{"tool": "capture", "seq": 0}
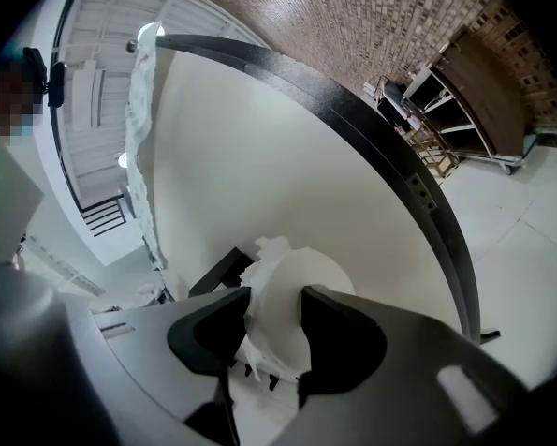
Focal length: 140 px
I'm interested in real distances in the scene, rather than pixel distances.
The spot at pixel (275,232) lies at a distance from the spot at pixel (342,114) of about 14.9 cm.
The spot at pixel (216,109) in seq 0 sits 14.5 cm from the camera.
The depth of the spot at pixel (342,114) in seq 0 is 9.8 cm.
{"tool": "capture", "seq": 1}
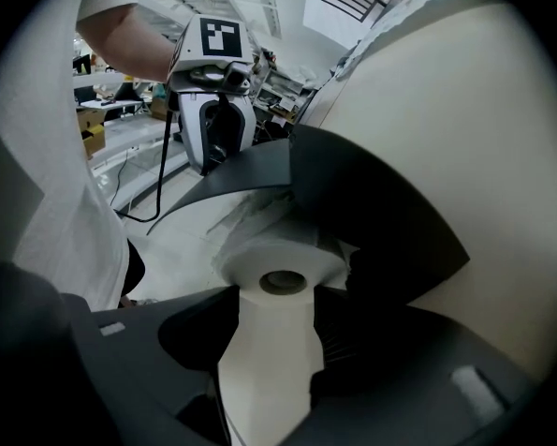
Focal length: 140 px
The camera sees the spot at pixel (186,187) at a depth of 131.5 cm.
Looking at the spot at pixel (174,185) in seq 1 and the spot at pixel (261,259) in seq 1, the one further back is the spot at pixel (174,185) in seq 1.
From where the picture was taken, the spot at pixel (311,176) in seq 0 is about 13.3 cm away.
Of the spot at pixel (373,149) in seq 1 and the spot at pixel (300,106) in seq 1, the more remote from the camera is the spot at pixel (300,106) in seq 1.
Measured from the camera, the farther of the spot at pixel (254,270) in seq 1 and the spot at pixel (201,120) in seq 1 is the spot at pixel (201,120) in seq 1.
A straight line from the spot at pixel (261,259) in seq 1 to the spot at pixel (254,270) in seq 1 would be 1.1 cm long.
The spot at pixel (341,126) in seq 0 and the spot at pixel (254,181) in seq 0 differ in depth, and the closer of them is the spot at pixel (341,126) in seq 0.
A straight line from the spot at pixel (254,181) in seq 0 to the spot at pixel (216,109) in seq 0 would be 11.3 cm long.
